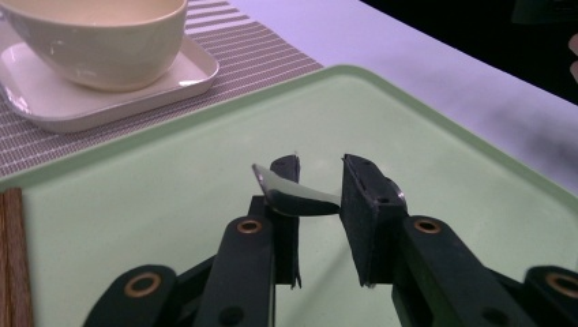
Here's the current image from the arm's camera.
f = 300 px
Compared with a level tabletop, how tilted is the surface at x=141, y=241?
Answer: 1°
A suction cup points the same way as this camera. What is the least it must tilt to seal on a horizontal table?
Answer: 45°
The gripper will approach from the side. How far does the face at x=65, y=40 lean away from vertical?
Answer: 11°
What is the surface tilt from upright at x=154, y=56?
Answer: 20°
